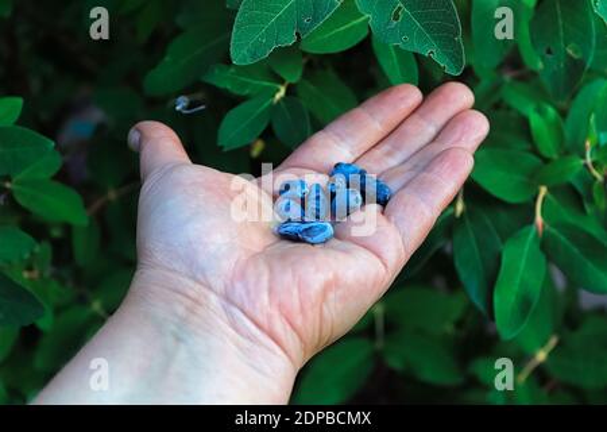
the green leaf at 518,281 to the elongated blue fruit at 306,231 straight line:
10.7 cm
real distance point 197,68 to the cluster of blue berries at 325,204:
9.4 cm
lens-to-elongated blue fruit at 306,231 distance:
57.2 cm
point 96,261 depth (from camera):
74.5 cm
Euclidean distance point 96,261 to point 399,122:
20.7 cm
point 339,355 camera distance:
72.2 cm
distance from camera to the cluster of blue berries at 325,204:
60.7 cm
